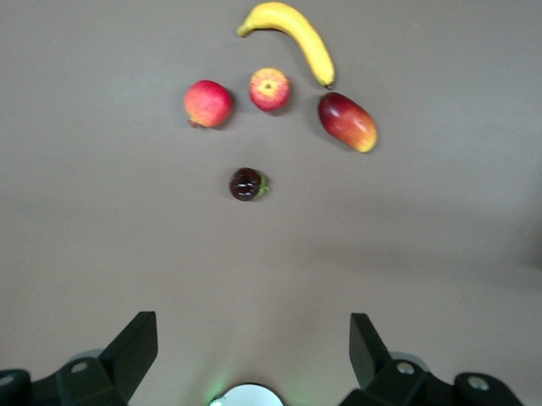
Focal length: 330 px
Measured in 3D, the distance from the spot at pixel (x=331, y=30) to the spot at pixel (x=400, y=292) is 517mm.
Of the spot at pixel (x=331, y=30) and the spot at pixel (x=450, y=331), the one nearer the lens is the spot at pixel (x=331, y=30).
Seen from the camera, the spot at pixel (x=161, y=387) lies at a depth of 745mm.
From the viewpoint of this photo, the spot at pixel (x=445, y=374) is 689mm away.
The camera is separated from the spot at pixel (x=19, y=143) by 657mm.
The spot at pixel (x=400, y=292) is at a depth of 660mm.
